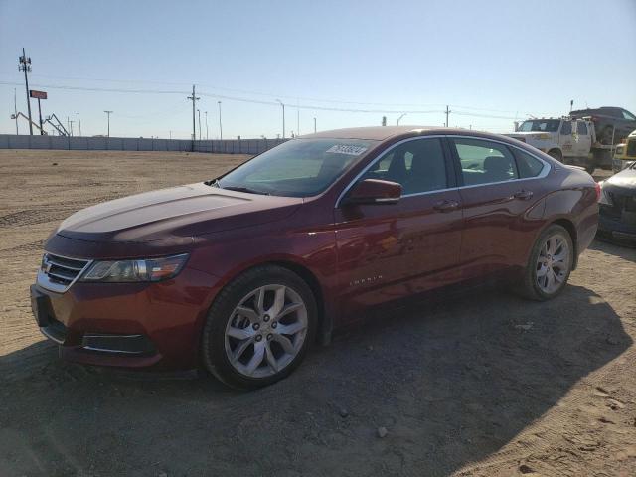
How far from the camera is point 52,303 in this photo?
121 inches

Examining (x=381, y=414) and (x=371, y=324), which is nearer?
(x=381, y=414)

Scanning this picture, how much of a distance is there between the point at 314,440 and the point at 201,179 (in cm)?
1467

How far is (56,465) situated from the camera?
8.36 feet

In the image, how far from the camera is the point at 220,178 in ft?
15.2

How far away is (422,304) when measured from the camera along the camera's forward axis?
407cm

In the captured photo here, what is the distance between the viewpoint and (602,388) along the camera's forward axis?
3.35 meters

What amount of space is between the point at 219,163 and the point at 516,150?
25.9 meters

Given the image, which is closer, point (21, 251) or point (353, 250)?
point (353, 250)

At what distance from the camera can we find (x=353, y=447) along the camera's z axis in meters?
2.73

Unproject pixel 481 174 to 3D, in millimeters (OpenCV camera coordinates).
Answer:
(1421, -557, 4508)

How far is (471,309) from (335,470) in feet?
8.66

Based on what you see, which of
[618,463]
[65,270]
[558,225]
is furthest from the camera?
[558,225]

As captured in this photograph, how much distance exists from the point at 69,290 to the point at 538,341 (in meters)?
3.39

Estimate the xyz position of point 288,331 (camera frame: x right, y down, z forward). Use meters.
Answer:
(-0.19, 0.60, 3.38)

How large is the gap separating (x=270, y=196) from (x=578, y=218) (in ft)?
10.7

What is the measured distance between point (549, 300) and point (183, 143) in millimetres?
69875

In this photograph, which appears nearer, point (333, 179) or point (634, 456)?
point (634, 456)

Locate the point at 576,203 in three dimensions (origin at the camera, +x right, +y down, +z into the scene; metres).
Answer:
(2.56, -0.35, 5.12)

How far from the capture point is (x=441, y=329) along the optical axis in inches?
169

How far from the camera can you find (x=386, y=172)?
13.0ft

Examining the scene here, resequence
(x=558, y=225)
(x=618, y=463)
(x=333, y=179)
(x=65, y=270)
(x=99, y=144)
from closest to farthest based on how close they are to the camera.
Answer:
(x=618, y=463)
(x=65, y=270)
(x=333, y=179)
(x=558, y=225)
(x=99, y=144)

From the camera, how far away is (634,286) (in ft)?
18.0
